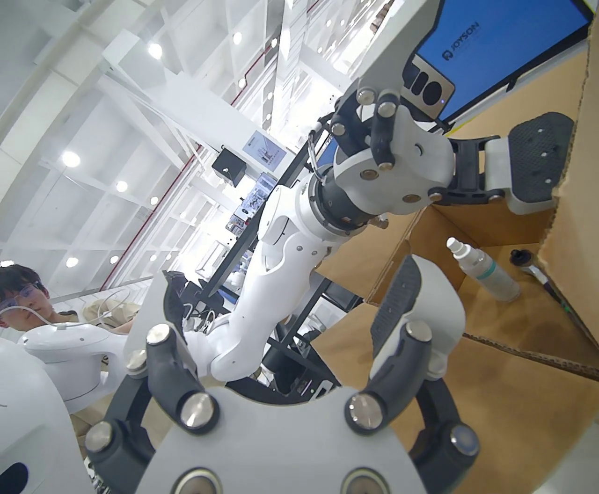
<question>Can you tell how far the bottle seen at (x=482, y=276) is from the camera? Round it.</question>
<answer>0.31 m</answer>
<question>Compute the depth of the spot at pixel (x=351, y=142) in camera coordinates. Round it.</question>
<answer>0.13 m</answer>
<question>the spot at pixel (x=220, y=27) or the spot at pixel (x=500, y=363) nearer to camera</question>
<answer>The spot at pixel (x=500, y=363)</answer>
<question>Is it the spot at pixel (x=511, y=345) or the spot at pixel (x=237, y=165) that's farther from the camera?</question>
<answer>The spot at pixel (x=237, y=165)</answer>
<question>Find the distance between the spot at pixel (x=397, y=312) and the camera. Round it.</question>
<answer>0.08 m</answer>
<question>the depth at the spot at pixel (x=369, y=103)? Round it.</question>
<answer>0.11 m</answer>
